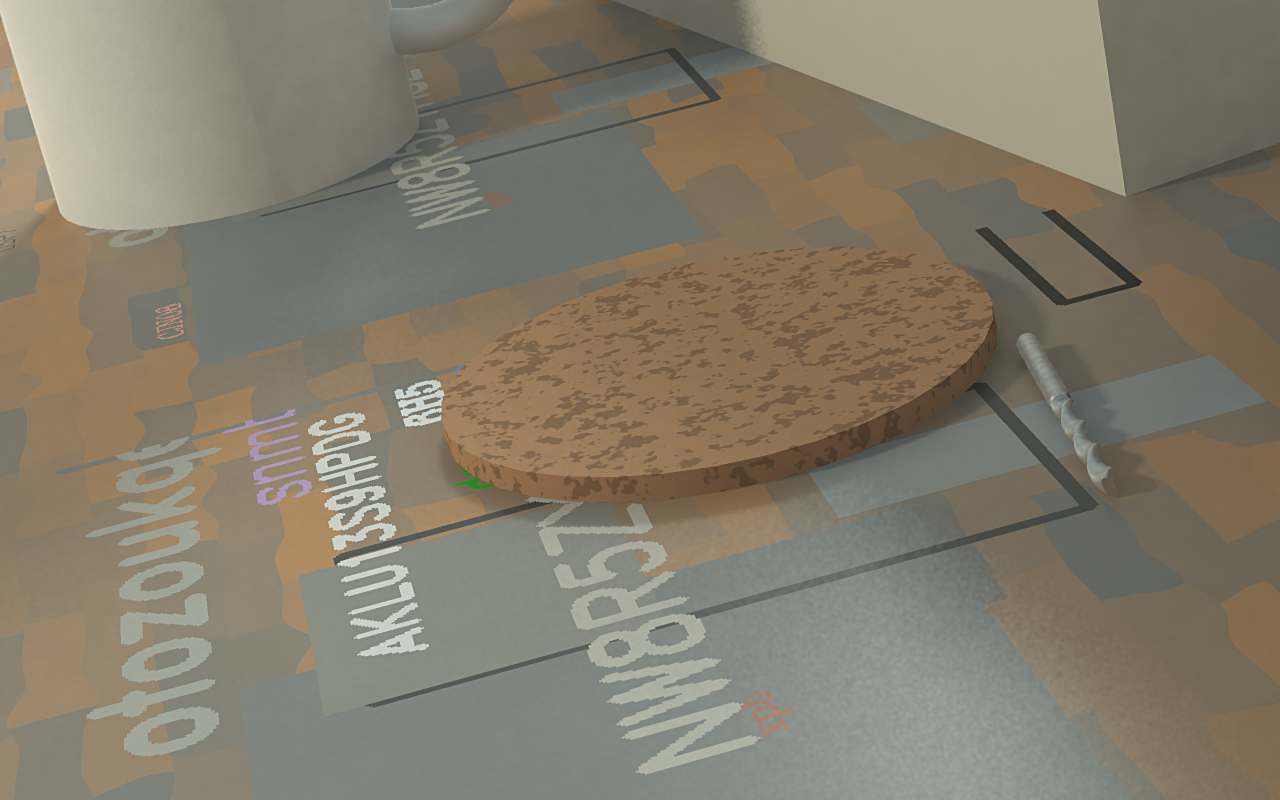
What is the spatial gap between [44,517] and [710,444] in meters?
0.110

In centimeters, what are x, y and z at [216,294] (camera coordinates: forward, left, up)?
(51.1, 8.0, 2.0)

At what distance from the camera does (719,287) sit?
1.464 ft

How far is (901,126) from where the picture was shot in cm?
52.0

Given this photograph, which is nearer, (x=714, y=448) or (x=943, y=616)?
(x=943, y=616)

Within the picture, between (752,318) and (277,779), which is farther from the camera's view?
(752,318)

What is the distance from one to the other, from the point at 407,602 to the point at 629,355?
7.3cm

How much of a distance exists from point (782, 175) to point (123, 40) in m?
0.138

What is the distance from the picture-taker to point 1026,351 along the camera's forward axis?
0.398m

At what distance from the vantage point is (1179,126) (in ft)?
1.505

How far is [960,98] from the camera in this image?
50.4 centimetres

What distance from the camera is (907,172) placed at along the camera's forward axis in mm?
494

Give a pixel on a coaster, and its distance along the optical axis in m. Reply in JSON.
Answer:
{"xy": [719, 374], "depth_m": 0.411}

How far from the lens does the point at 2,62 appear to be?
2.414 ft

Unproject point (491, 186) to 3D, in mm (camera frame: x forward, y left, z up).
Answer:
(538, 29, 42)

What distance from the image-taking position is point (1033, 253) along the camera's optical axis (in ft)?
1.452

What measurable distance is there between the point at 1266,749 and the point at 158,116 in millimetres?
320
